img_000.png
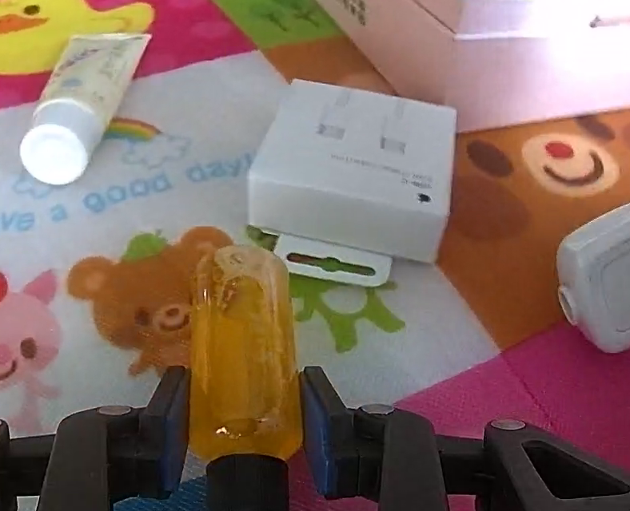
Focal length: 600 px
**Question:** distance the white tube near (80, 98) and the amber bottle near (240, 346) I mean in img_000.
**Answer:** 5.3 in

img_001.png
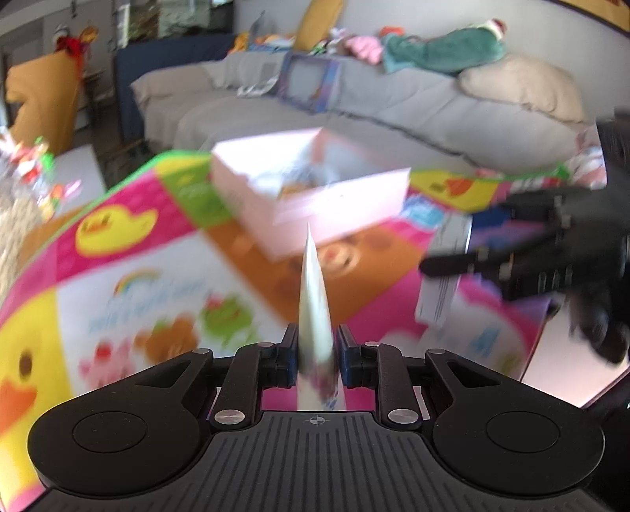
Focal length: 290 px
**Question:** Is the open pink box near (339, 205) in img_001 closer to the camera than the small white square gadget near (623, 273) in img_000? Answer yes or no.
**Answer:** no

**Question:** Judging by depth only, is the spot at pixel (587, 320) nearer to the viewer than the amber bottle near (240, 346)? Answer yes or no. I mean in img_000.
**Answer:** no

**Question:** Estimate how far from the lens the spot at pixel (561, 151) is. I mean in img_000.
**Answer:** 10.2 in

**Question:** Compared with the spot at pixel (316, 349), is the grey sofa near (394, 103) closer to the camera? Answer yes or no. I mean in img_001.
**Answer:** no

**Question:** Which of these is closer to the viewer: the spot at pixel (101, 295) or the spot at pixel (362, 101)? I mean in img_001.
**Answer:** the spot at pixel (101, 295)

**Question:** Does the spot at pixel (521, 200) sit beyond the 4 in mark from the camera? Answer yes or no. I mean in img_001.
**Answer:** yes

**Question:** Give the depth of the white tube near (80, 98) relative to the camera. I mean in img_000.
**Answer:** 8.6 in

